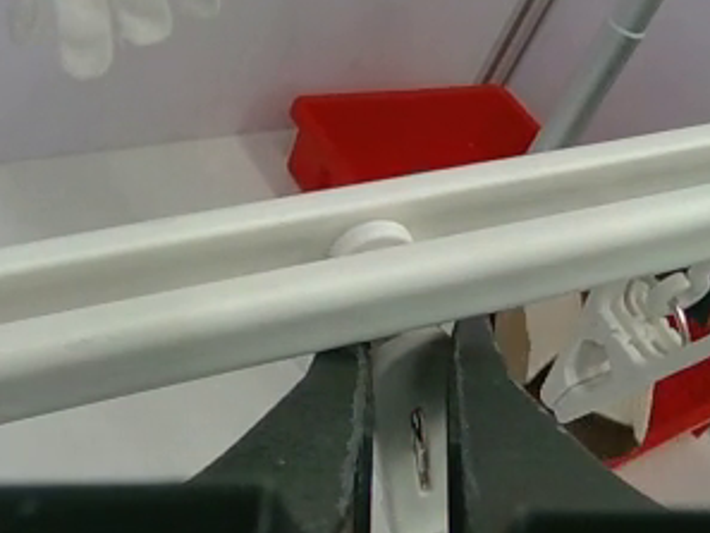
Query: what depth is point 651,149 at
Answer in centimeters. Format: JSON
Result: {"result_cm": 13.3}
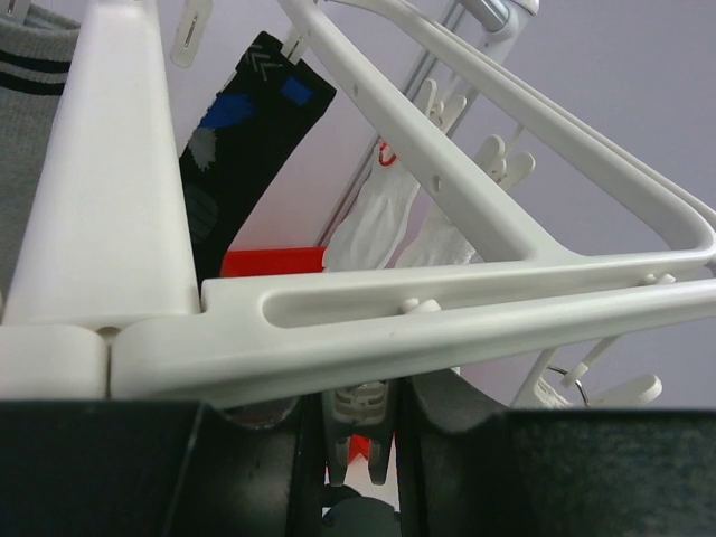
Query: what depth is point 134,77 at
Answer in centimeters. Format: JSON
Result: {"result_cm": 12.4}
